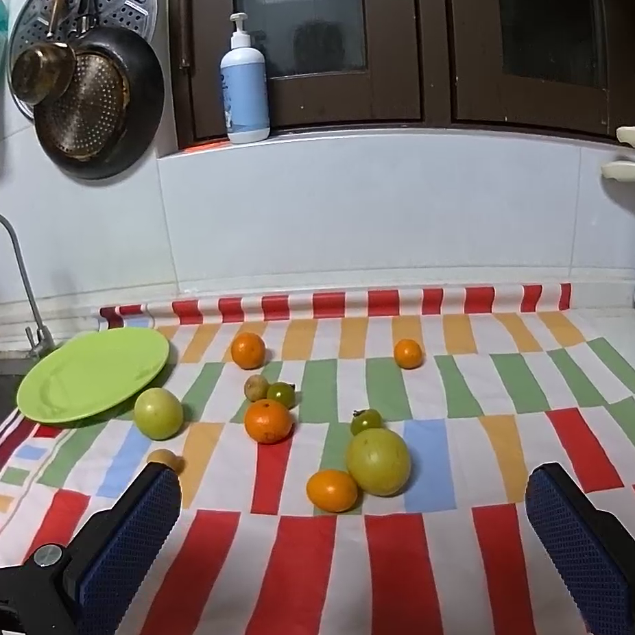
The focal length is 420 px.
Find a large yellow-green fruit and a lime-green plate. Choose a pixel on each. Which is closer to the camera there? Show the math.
Large yellow-green fruit: at (379, 463), depth ≈ 29.3 cm
Lime-green plate: at (97, 370), depth ≈ 48.6 cm
Depths: 29.3 < 48.6
Answer: large yellow-green fruit
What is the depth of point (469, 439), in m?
0.359
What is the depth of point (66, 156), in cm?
45.6
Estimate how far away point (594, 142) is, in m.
0.523
